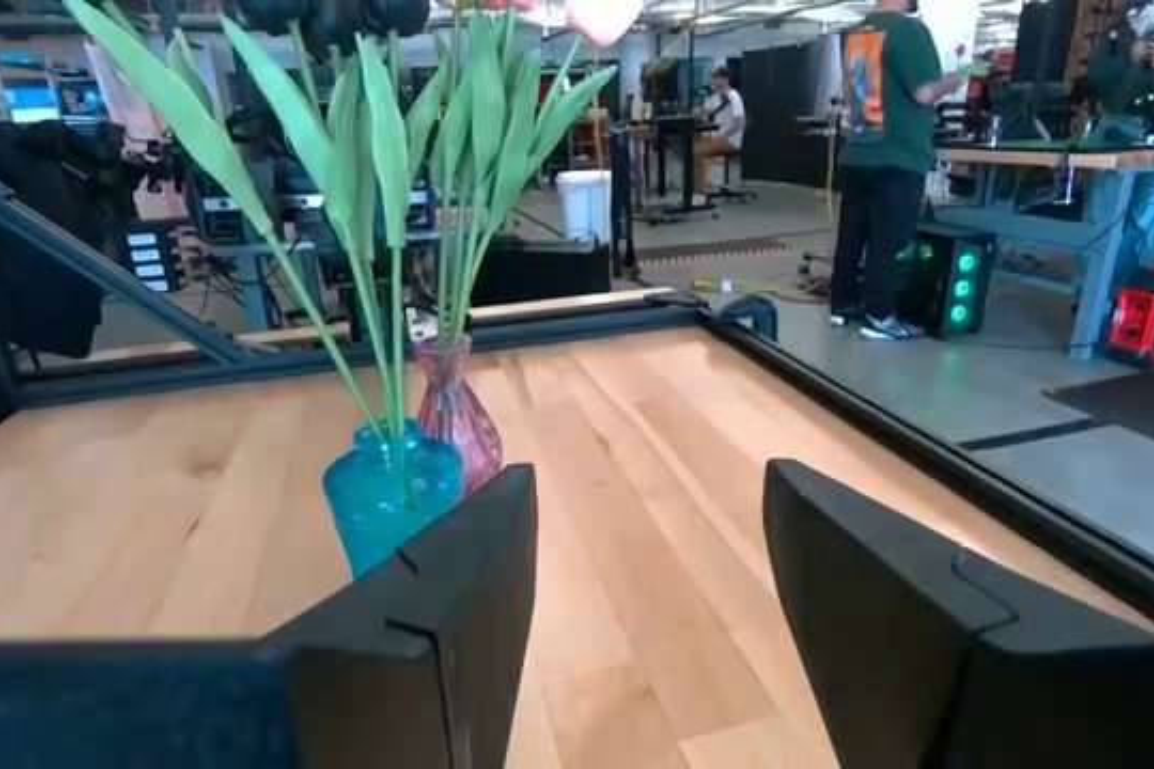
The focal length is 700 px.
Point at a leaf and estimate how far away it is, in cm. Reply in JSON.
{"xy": [302, 120], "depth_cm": 31.5}
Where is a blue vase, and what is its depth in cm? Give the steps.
Pixel: (392, 483)
Endpoints: (336, 521), (440, 442)
Size in pixels = sqrt((440 - 336)^2 + (521 - 442)^2) = 131 px
True size: about 6.1 cm
Depth = focal length * true size / size in pixels = 700 * 6.1 / 131 = 32.6 cm
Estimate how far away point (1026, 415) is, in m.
2.468
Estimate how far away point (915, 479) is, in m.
0.457
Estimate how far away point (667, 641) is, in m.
0.333
